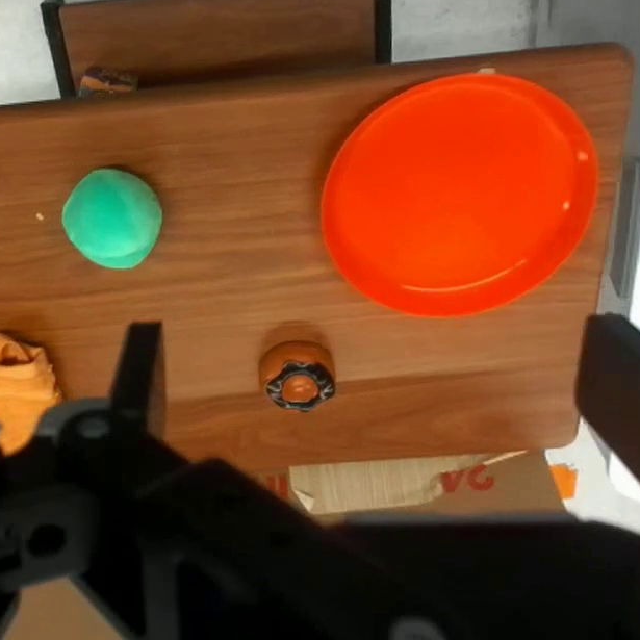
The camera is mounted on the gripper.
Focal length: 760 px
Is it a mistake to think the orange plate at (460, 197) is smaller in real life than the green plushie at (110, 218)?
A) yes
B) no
A
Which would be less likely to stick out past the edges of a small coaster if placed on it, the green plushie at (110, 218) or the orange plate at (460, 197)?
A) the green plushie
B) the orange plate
A
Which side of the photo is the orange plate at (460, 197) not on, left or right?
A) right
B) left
B
